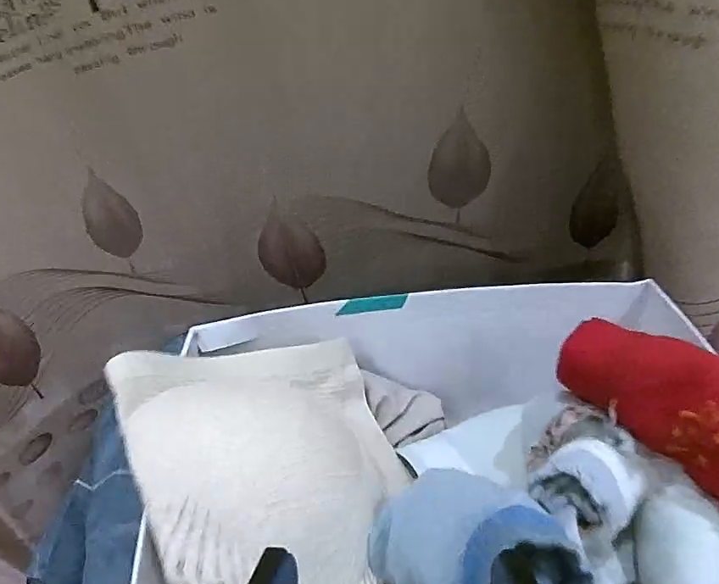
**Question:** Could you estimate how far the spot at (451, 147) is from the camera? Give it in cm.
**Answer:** around 40.2 centimeters

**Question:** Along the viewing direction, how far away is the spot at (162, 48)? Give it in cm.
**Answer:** around 33.1 centimeters

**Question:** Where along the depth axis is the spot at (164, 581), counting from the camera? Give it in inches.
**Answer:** around 6.5 inches

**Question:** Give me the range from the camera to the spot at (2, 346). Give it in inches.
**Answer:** around 16.1 inches

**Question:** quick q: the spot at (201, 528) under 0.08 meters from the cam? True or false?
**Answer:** false

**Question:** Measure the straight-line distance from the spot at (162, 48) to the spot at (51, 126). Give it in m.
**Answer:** around 0.109 meters

